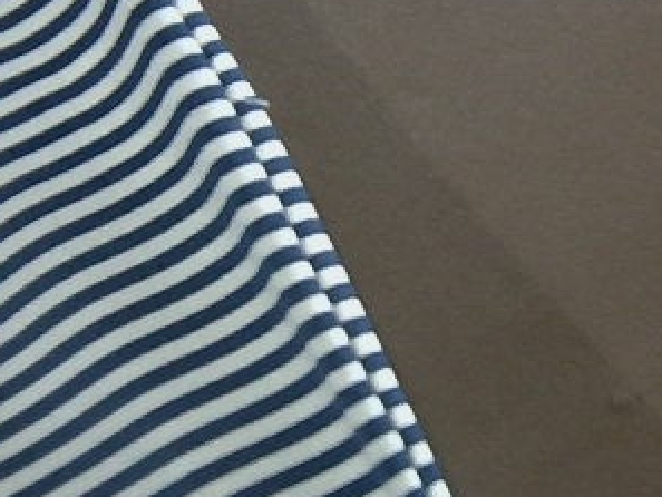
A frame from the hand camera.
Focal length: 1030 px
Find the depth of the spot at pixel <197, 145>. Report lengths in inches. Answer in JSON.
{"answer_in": 7.2}

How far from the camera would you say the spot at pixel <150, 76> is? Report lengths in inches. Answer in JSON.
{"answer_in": 7.4}

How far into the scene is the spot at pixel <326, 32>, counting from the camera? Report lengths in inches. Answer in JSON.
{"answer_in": 7.8}

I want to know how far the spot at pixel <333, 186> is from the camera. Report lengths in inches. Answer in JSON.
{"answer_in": 7.7}

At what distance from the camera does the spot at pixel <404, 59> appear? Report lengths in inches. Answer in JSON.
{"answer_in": 7.6}

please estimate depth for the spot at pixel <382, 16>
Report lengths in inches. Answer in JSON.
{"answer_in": 7.7}

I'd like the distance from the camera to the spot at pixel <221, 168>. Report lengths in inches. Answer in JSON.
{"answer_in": 7.1}

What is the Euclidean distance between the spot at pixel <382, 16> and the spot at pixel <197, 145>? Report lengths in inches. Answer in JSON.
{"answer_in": 1.7}

